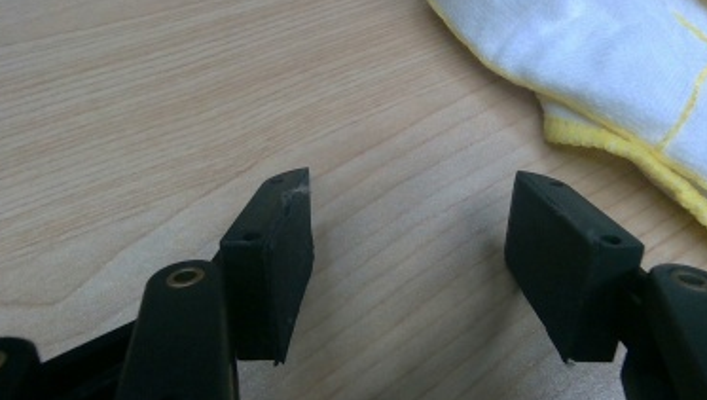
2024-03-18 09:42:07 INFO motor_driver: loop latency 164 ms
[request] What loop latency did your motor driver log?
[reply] The motor driver logged a loop latency of 164 ms.
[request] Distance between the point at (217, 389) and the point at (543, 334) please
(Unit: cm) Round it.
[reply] 8
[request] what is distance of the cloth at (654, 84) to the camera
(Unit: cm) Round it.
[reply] 11
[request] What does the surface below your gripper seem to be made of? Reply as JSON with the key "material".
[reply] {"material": "wood or wood-effect laminate"}
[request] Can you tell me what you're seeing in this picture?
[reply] The two black fingers of my gripper are open above a light wood-grain surface, with a pale cloth trimmed in yellow at the upper right.
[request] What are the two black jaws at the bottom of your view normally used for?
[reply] Gripping and holding objects
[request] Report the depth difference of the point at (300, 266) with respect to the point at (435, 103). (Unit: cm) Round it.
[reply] -5
